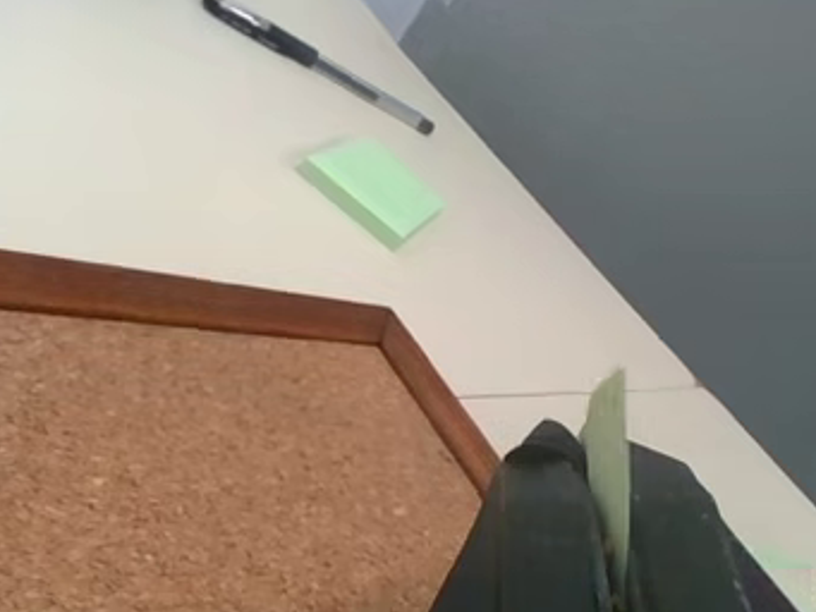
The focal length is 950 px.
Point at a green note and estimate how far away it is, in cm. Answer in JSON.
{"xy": [357, 173], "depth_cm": 42.8}
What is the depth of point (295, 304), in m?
0.28
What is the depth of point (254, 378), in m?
0.24
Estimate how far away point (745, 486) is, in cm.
49.0
